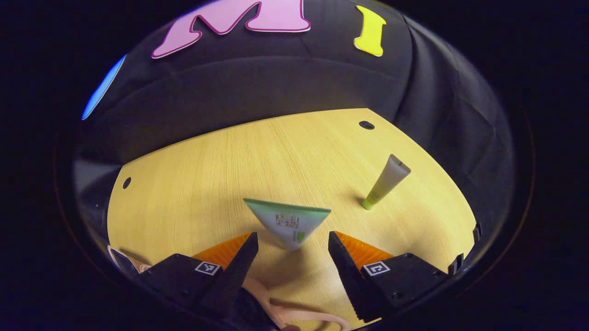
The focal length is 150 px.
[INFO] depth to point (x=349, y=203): 240 mm
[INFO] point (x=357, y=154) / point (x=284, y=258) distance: 291 mm
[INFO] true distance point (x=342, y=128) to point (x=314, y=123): 83 mm
